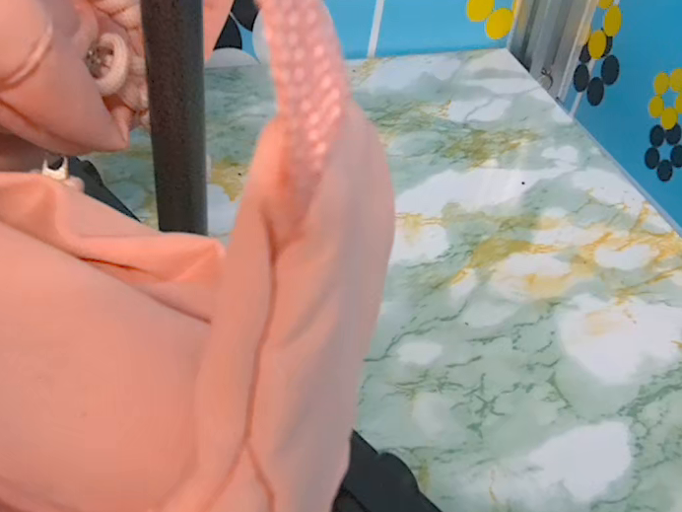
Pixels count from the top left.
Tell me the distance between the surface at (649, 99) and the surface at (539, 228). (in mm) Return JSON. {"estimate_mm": 158}
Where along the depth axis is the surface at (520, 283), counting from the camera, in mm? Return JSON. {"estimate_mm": 297}
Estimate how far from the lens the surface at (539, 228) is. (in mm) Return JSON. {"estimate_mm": 329}
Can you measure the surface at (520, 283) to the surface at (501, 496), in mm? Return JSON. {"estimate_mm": 103}
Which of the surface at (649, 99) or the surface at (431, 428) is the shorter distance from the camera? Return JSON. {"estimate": "surface at (431, 428)"}
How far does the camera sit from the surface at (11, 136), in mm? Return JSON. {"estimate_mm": 157}
